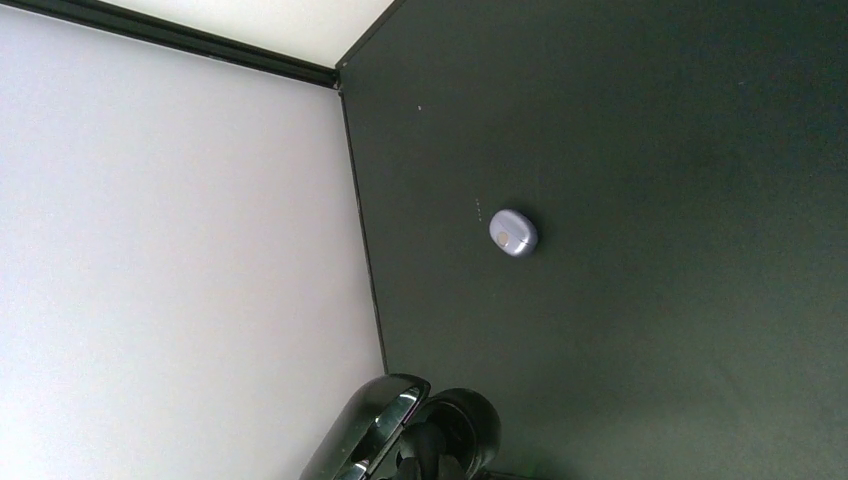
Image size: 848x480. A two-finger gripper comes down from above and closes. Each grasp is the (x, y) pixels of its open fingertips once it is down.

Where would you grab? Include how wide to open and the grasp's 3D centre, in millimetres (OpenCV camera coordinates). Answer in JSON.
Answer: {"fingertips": [[506, 255], [531, 207]], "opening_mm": 67, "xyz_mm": [119, -11, 519]}

